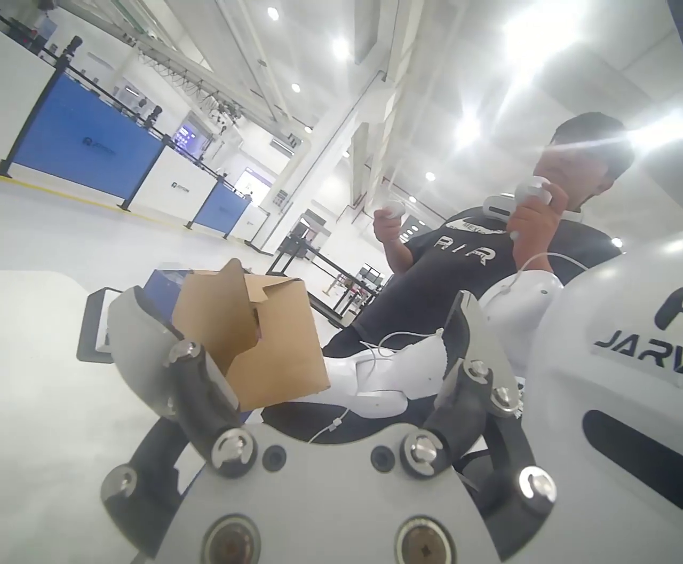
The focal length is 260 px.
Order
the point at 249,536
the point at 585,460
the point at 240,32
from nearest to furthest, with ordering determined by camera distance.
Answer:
the point at 249,536 < the point at 585,460 < the point at 240,32

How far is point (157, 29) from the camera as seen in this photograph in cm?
485.1

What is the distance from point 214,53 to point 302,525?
7467 mm

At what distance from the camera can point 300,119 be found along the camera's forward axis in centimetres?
642.1

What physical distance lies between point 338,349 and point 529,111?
6.28 meters

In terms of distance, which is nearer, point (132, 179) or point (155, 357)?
point (155, 357)

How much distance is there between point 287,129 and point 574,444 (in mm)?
7125

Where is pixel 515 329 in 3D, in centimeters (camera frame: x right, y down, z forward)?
(23.0, 5.9, 31.2)

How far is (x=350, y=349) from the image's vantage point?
754 mm

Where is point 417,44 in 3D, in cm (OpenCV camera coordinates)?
(159.3, -446.0, 451.9)

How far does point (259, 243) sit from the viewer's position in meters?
6.58

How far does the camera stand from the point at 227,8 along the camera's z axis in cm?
386.0

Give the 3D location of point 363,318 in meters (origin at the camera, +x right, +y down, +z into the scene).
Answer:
(0.097, 0.111, 0.794)

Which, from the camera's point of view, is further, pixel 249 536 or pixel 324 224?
pixel 324 224

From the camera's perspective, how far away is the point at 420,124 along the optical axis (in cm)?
595.7

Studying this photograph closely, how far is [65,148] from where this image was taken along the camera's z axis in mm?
2373

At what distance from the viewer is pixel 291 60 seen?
509.6 cm

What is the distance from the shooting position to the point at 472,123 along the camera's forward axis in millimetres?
5263

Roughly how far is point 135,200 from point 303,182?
12.025ft

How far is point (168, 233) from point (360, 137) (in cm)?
539.1

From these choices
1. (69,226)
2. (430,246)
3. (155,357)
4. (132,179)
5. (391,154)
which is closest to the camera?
(155,357)

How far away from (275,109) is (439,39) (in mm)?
3582

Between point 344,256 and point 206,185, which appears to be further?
point 344,256
